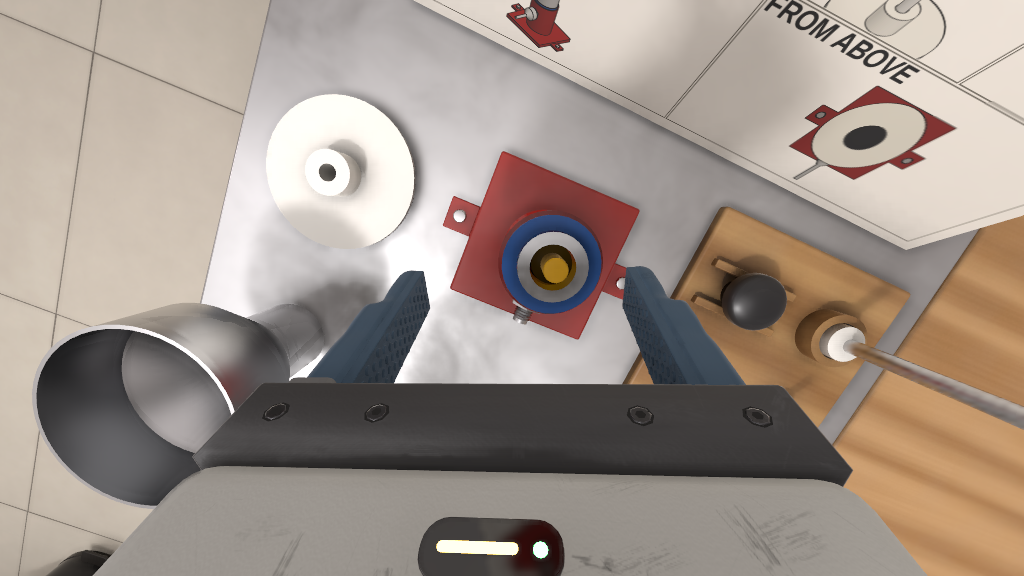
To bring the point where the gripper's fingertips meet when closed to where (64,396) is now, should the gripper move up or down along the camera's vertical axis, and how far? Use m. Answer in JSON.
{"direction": "down", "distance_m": 0.056}

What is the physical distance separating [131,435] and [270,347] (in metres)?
0.098

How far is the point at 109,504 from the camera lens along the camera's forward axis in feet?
4.454

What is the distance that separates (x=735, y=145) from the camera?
249mm

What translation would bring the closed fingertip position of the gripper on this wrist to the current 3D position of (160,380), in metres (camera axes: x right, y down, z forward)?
(-0.226, 0.058, 0.066)

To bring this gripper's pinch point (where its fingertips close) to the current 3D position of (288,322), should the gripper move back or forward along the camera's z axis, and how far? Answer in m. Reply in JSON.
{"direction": "forward", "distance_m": 0.105}

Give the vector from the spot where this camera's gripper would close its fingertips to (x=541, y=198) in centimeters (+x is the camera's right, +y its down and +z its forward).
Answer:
(1.6, -6.5, 10.3)

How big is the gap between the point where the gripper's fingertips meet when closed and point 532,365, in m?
0.154

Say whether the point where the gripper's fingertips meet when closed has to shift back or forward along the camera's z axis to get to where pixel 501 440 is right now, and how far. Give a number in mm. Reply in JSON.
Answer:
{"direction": "back", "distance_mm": 99}

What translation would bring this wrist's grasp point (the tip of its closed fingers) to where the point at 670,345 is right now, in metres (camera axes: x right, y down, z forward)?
(0.041, 0.017, -0.057)

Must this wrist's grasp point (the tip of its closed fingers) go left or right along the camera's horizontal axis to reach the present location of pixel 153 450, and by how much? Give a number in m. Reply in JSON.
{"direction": "left", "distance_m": 0.218}

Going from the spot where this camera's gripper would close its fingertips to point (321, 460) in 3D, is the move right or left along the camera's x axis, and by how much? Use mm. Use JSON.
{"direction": "left", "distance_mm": 38}

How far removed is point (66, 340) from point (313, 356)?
13.4cm

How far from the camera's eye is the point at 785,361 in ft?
0.940

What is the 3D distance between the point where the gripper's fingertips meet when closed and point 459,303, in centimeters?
13.8

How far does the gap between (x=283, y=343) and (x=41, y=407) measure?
0.105 m

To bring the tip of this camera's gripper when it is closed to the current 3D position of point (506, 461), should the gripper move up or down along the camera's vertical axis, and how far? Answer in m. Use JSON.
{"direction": "down", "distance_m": 0.029}

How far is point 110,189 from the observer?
111.3 cm

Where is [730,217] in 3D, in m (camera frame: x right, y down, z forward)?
(0.158, -0.051, 0.264)

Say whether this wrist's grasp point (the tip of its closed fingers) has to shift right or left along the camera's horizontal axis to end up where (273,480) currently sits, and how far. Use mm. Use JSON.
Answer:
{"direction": "left", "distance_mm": 44}
